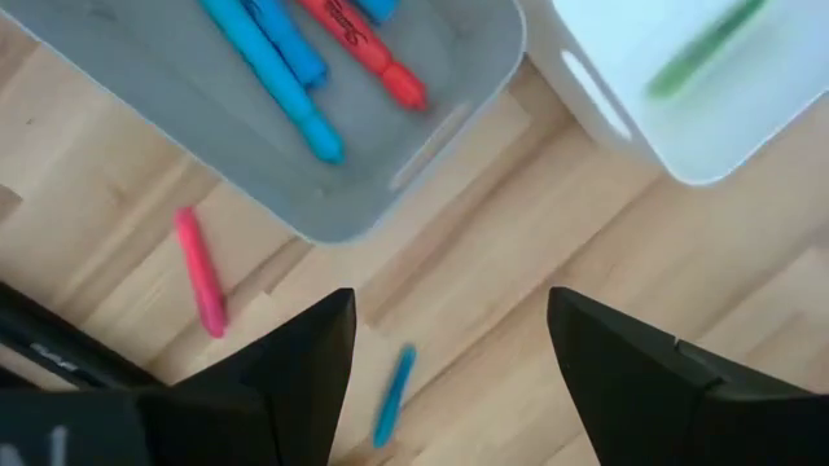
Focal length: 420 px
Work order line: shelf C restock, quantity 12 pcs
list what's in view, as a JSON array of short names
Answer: ["grey bin", "white bin", "blue markers", "red marker", "pink marker", "green stick-shaped object", "wooden surface", "black gripper fingers"]
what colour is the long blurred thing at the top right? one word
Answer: Green
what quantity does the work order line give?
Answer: 12 pcs
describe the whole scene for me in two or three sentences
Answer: Looking down at a wooden surface with a grey bin and a white bin along the top. The grey bin holds blue and red markers, the white one has a blurry green stick-shaped object, and a pink and a blue marker lie loose on the wood. Black gripper fingers show at the bottom.
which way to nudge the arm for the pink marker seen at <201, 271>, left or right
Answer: left
